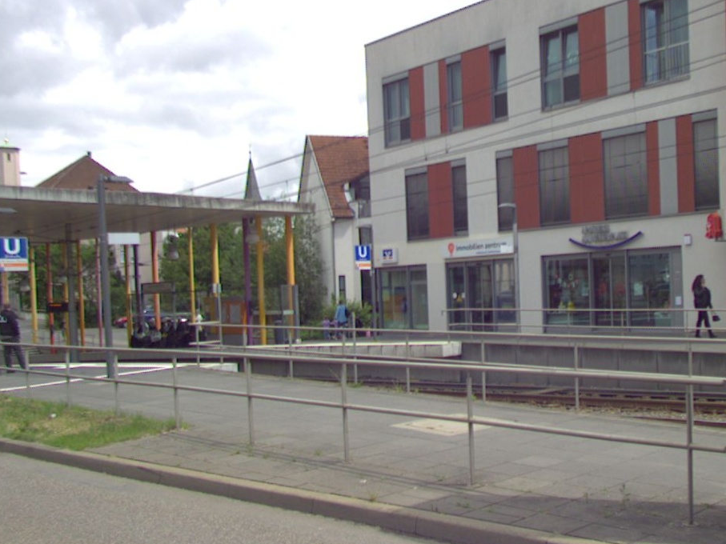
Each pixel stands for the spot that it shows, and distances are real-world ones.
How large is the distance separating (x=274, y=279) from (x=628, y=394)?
133 feet

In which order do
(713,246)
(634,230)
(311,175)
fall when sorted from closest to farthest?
(713,246) < (634,230) < (311,175)

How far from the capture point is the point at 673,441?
7.81 metres

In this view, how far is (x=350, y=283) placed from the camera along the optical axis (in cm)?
5165

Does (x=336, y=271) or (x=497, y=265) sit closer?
(x=497, y=265)

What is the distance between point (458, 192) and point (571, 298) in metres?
18.5

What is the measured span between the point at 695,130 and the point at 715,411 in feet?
42.4

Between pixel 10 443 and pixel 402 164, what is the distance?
25295 mm

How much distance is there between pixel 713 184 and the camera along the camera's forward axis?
77.1ft

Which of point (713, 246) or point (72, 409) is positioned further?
point (713, 246)

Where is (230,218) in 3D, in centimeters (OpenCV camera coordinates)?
(-493, -199, 3070)

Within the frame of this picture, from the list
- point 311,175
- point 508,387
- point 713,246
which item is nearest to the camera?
point 508,387

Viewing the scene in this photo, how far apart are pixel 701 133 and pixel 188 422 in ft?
63.6

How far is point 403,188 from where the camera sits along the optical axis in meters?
33.5

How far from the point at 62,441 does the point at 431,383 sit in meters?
14.5

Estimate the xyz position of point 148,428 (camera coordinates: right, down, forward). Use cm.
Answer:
(-260, 185, 984)

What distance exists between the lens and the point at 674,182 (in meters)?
24.3

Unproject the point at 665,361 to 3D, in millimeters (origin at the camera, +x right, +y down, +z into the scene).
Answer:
(6803, 1931, 17461)

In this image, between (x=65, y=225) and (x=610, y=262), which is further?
(x=65, y=225)

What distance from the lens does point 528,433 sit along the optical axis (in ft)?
27.9

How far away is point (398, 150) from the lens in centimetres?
3364

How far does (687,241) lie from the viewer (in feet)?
78.6

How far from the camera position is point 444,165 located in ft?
104
